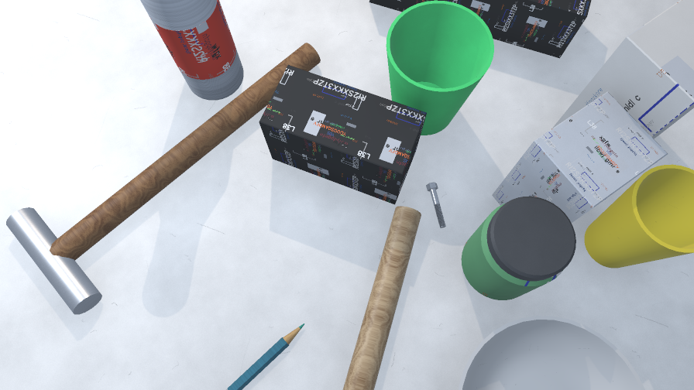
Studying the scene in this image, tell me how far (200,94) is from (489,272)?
334 mm

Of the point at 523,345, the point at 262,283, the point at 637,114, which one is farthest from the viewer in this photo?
the point at 262,283

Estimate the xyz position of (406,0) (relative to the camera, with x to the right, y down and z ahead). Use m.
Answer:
(0.063, -0.208, 0.552)

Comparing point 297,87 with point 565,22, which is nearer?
point 297,87

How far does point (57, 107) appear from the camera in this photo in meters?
0.54

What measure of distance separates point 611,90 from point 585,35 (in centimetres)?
19.2

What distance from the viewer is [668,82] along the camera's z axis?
352 millimetres

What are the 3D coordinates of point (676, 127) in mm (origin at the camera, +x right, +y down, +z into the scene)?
(334, -69, 523)

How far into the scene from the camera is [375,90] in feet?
1.77

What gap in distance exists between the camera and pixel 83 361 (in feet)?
1.49

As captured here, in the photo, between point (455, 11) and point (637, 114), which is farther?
point (455, 11)

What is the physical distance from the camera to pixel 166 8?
0.41 meters

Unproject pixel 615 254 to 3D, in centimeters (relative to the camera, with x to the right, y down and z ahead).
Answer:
(22.7, 5.0, 43.7)

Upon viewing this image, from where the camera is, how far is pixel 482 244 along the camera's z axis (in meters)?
0.40

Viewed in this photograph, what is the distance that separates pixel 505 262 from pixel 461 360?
122 millimetres

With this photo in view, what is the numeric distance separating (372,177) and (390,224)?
0.169 feet

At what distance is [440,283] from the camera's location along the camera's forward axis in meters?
0.47

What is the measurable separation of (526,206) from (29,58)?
1.736 feet

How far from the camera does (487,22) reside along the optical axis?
21.21 inches

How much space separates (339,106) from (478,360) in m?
0.24

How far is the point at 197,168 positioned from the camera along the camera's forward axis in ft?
1.68

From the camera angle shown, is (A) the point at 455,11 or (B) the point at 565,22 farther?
(B) the point at 565,22

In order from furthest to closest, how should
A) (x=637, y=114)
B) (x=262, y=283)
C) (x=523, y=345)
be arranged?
1. (x=262, y=283)
2. (x=523, y=345)
3. (x=637, y=114)
